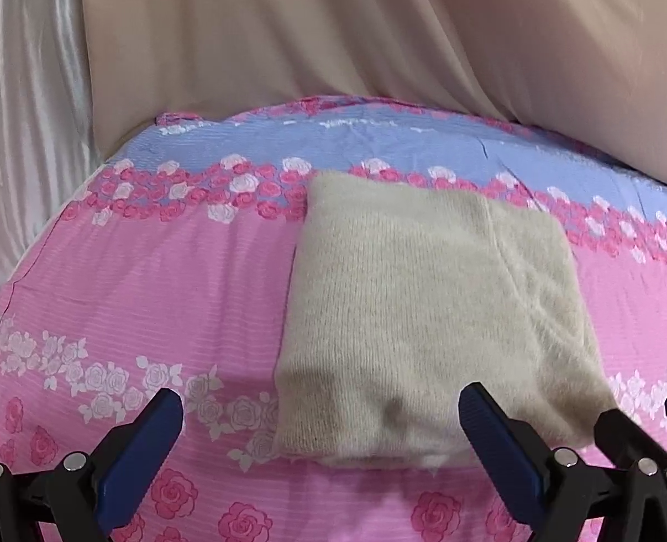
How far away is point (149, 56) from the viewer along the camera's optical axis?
0.369 m

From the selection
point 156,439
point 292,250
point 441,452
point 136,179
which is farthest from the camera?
point 136,179

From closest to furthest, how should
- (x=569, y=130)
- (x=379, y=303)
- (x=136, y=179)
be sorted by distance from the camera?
1. (x=379, y=303)
2. (x=136, y=179)
3. (x=569, y=130)

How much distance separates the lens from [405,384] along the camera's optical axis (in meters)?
0.171

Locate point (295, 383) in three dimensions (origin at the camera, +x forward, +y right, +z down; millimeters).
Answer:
(181, -20, 62)

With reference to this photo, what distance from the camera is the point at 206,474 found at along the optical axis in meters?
0.191

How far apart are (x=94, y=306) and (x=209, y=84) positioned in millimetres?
379

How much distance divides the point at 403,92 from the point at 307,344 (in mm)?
490

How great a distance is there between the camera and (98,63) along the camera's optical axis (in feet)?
1.135

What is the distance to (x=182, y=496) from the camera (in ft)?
0.583

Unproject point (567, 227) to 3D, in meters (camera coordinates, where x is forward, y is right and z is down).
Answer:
(0.381, 0.315, -0.063)

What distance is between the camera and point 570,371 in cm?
17.2

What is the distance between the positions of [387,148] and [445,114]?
0.189 metres

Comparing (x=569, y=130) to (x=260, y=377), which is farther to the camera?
(x=569, y=130)

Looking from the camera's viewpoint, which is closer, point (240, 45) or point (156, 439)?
point (156, 439)

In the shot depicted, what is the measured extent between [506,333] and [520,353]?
0.016 m

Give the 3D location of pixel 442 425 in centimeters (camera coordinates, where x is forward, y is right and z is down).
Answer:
(16.0, 5.8, 8.0)

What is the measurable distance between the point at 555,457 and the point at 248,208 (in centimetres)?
34.1

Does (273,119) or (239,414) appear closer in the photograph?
(239,414)

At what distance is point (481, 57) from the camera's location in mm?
430

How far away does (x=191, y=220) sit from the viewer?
13.24 inches

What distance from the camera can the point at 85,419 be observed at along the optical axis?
20.2cm

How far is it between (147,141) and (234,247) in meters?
0.299
